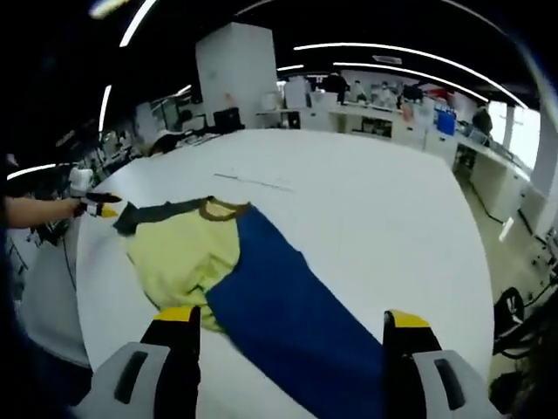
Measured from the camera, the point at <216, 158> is 0.690 m away.
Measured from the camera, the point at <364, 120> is 3.948 m away.
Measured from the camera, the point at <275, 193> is 0.417 m away.
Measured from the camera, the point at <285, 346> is 0.166 m away.
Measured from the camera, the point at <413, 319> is 0.074 m away.
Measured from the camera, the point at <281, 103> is 2.248 m away.
